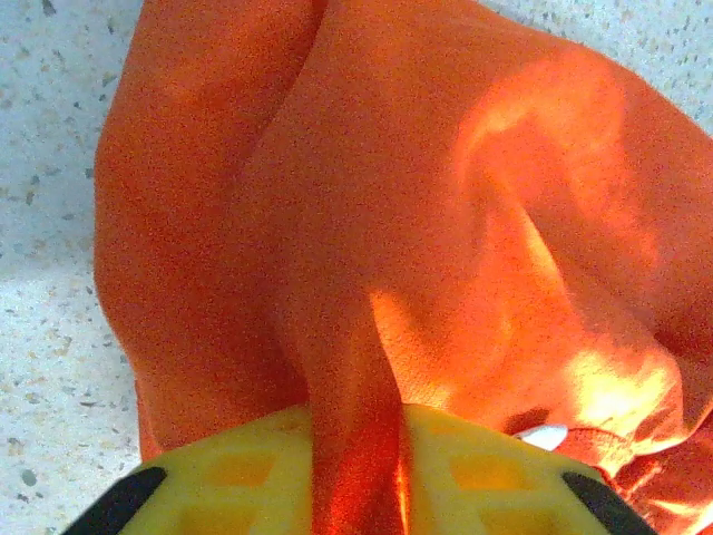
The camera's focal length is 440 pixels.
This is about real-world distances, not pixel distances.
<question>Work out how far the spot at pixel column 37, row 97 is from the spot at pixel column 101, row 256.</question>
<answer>About 1.8 inches.</answer>
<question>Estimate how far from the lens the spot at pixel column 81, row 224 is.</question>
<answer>About 4.7 inches.</answer>
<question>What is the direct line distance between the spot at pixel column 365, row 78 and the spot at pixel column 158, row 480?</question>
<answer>About 4.0 inches.</answer>
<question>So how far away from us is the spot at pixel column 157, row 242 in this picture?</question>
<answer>About 4.2 inches.</answer>
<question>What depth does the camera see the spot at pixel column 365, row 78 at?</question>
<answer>About 4.5 inches.</answer>
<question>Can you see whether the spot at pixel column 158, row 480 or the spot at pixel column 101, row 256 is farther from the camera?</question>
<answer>The spot at pixel column 101, row 256.</answer>
